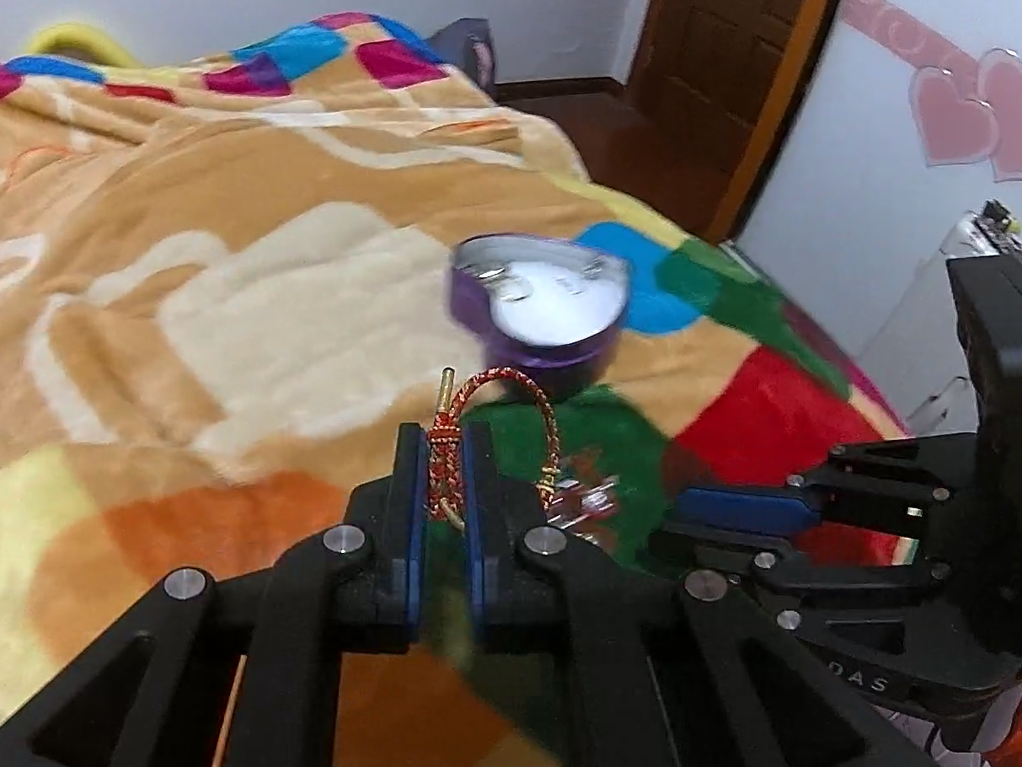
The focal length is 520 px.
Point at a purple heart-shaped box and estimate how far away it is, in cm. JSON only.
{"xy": [565, 368], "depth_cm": 22.9}
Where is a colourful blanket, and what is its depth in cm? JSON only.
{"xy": [168, 319], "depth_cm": 25.4}
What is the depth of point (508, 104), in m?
1.866
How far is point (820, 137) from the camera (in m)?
0.899
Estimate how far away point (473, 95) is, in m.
0.670
